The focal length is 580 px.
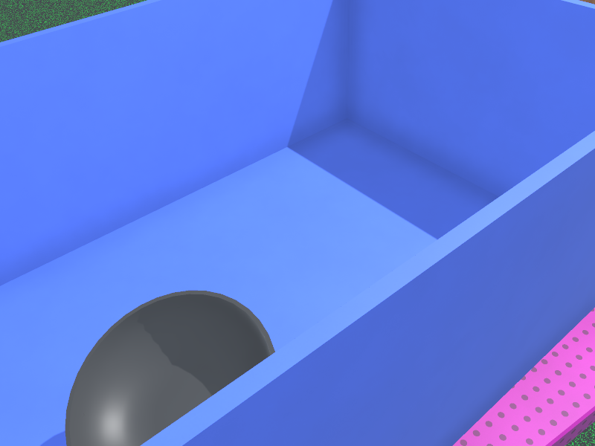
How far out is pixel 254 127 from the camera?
2.234 feet

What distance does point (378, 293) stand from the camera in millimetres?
240

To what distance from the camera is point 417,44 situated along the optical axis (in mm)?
631

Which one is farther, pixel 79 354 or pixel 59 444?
pixel 79 354

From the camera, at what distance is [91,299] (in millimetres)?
543

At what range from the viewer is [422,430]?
356 millimetres

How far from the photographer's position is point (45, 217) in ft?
1.833

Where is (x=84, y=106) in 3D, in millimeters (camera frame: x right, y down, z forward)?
(-195, -107, 531)

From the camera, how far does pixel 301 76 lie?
0.691m

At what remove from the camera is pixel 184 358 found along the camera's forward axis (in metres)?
0.409

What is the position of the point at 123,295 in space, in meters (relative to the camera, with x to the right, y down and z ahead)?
(-0.163, 0.068, 0.545)

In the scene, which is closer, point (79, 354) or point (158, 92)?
point (79, 354)

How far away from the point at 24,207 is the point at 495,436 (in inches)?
17.70

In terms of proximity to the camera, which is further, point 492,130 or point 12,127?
point 492,130

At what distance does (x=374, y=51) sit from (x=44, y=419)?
515mm

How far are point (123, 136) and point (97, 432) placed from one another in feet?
0.983

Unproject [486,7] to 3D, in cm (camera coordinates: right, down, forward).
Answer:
(17.9, -20.3, 54.7)

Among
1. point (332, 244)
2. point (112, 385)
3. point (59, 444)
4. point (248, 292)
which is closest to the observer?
point (112, 385)

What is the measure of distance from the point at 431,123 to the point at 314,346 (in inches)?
19.59

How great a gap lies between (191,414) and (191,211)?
1.487ft

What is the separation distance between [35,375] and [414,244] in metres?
0.366

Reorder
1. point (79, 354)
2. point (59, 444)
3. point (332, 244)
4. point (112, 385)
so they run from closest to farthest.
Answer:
point (112, 385), point (59, 444), point (79, 354), point (332, 244)

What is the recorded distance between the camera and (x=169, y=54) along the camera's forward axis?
563 mm
